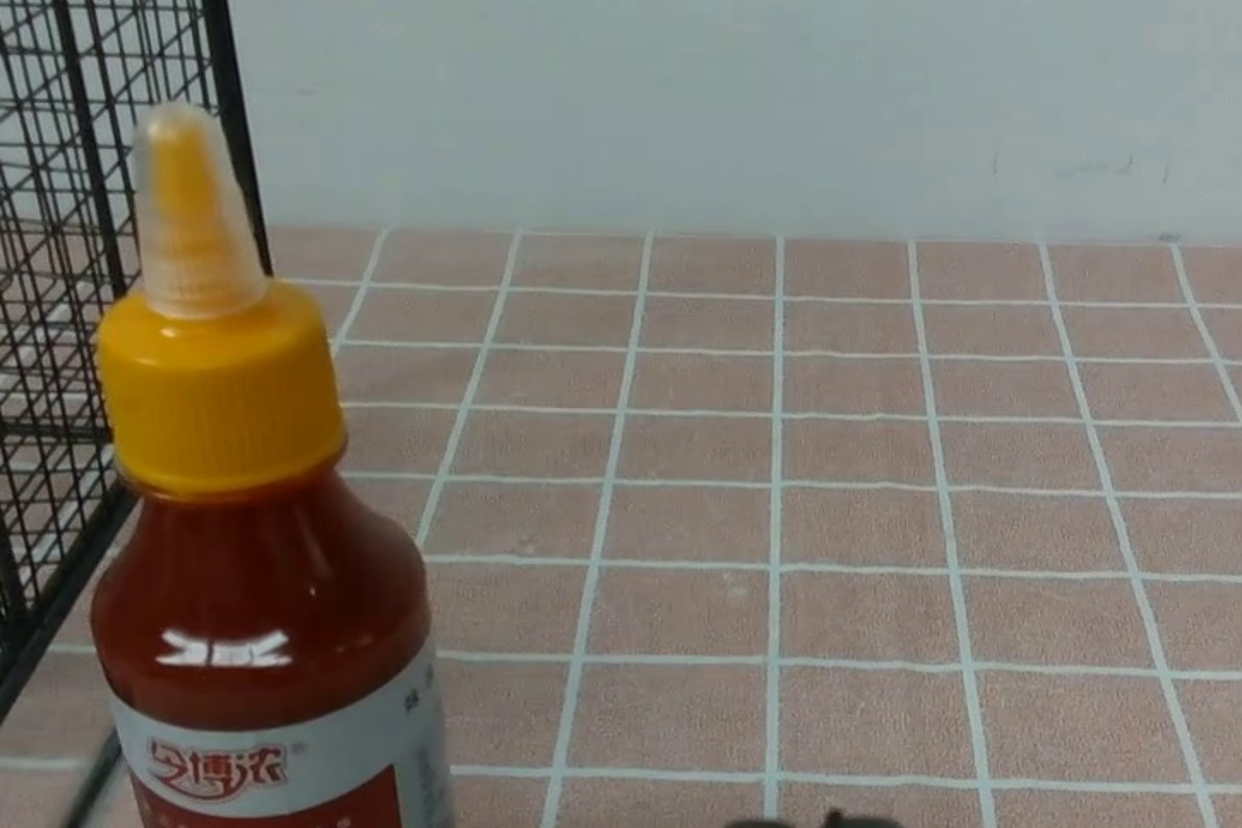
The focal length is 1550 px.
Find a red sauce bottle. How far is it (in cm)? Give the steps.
Pixel: (274, 695)
Opposite edges: (94, 637), (417, 551)
Size in pixels = sqrt((417 - 94)^2 + (637 - 551)^2) = 334 px
Real size ≈ 4.8 cm
Depth = focal length * real size / size in pixels = 1550 * 4.8 / 334 = 22.3 cm
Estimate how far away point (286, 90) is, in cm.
56.4
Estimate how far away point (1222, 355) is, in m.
0.52
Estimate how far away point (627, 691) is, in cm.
37.6
